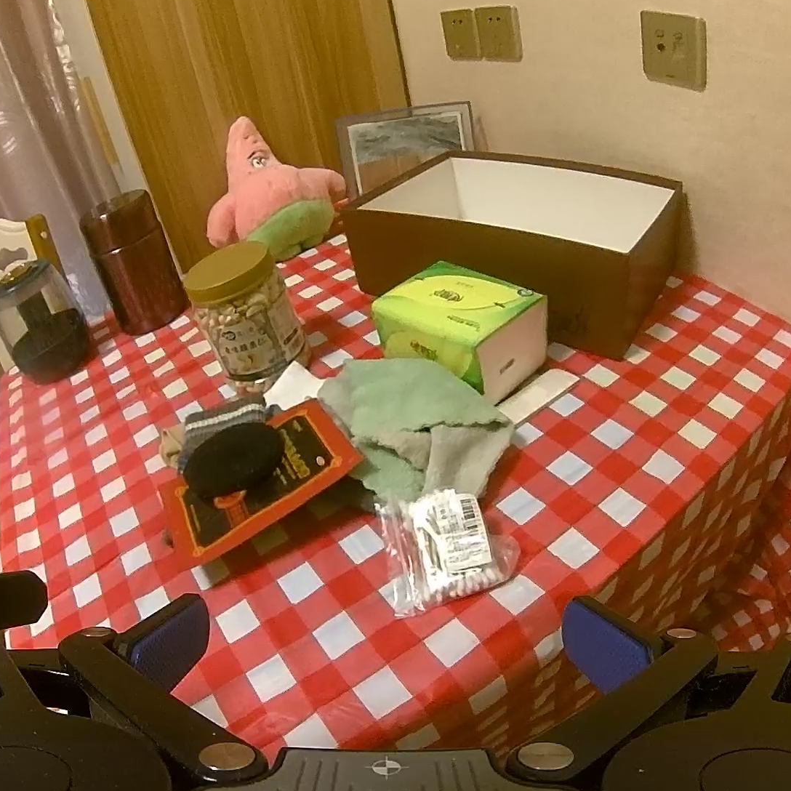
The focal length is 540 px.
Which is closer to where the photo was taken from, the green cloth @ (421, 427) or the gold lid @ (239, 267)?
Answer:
the green cloth
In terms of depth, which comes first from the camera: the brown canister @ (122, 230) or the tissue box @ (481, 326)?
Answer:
the tissue box
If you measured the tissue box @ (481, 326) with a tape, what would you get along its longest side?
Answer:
0.157 m
